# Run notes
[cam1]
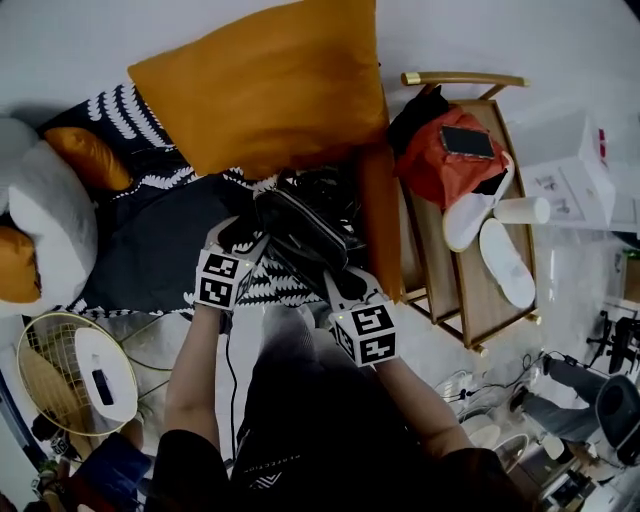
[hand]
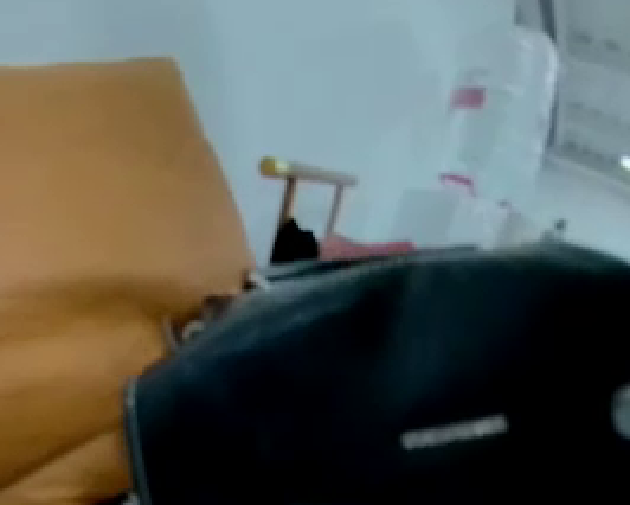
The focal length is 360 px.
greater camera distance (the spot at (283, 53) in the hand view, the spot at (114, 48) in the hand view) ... the spot at (283, 53) in the hand view
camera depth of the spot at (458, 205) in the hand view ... 926 millimeters
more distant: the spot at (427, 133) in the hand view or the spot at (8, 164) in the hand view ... the spot at (427, 133) in the hand view
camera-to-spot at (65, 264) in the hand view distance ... 219 millimeters
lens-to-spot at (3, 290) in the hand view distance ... 177 millimeters
